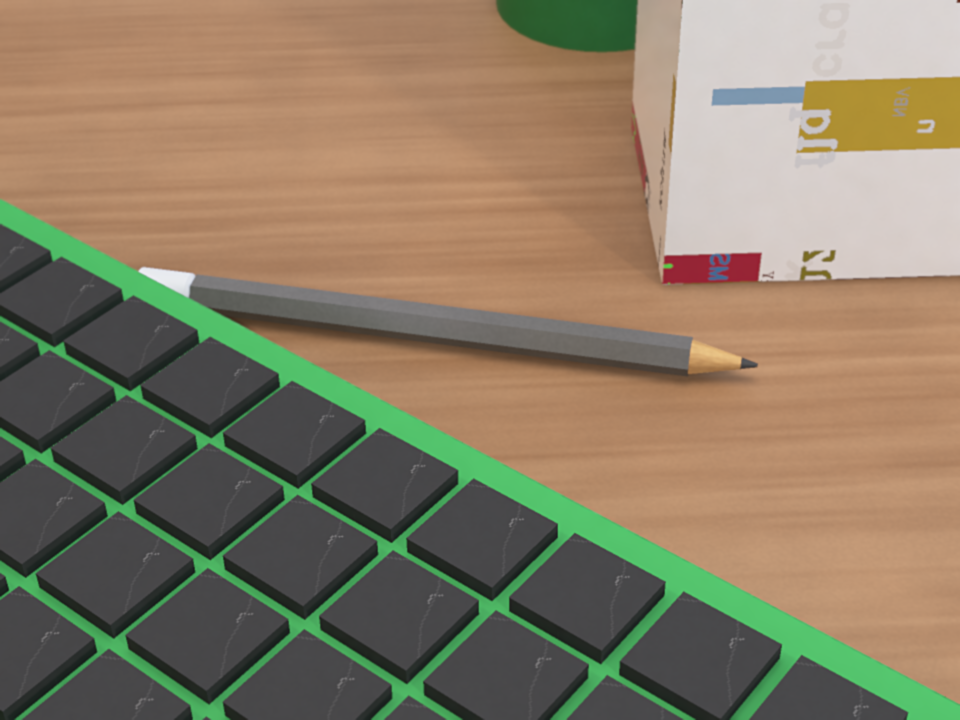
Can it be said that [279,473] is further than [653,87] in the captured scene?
No

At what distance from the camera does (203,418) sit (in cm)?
26.3

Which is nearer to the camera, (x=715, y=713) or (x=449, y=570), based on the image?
(x=715, y=713)

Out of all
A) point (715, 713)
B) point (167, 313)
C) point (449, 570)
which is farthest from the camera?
point (167, 313)

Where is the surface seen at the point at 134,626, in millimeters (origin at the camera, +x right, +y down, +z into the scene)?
(-49, 38, 233)

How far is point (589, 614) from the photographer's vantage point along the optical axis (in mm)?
230

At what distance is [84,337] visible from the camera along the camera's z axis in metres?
0.28

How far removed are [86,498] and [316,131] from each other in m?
0.13

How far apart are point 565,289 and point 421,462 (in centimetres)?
7.3

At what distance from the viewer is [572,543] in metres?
0.24

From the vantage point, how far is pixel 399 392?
0.29m

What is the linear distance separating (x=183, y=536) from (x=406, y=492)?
3.4cm

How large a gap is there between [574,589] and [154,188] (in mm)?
154

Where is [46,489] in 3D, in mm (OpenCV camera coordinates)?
(-66, 20, 251)

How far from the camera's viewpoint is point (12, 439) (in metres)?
0.26

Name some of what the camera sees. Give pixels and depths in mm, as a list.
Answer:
- pencil (452, 325): 298 mm

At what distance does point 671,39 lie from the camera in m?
0.29

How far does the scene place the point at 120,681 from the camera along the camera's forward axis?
222mm
